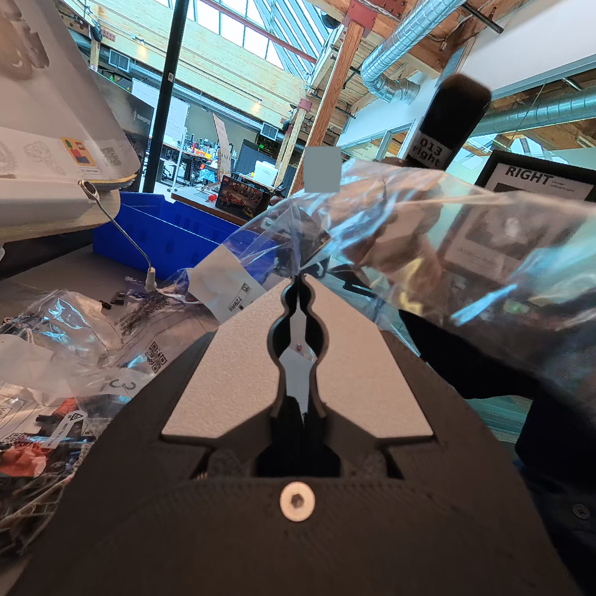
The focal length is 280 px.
Looking through the camera, the point at (x=377, y=216) is about 13.2 centimeters away.
The camera is separated from the blue bin at (x=168, y=232) by 45.6 centimeters.
The point at (x=239, y=362) has a depth from the camera of 8.2 centimeters.
Taking depth into account, the point at (x=87, y=189) and the blue bin at (x=168, y=232) are 30.6 centimeters apart.
When the point at (x=489, y=258) and the point at (x=87, y=189) are compared by camera distance, the farther is the point at (x=87, y=189).
The actual distance between the point at (x=239, y=362) and the point at (x=582, y=525) is close to 42.8 centimeters.
The camera's distance to the point at (x=106, y=276) comes out to 43.6 centimeters.
Of the point at (x=121, y=448) and the point at (x=582, y=525), the one in front from the camera's view is the point at (x=121, y=448).
